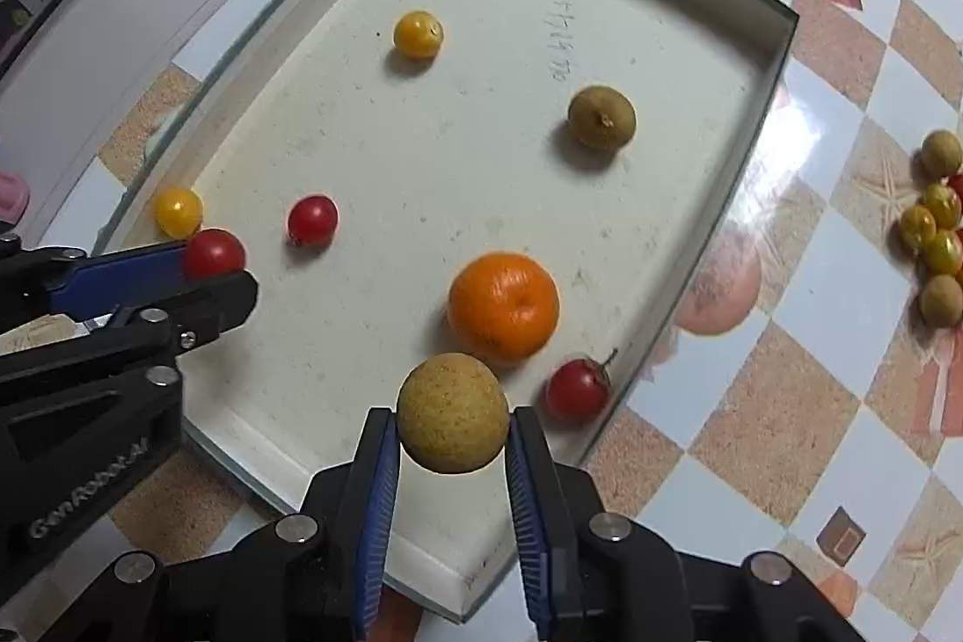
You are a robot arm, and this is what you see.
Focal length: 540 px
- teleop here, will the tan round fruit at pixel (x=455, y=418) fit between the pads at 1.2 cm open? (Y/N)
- N
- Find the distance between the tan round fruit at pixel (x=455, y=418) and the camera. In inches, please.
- About 4.3 in.
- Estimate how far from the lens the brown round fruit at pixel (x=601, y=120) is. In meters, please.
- 0.197 m or so.
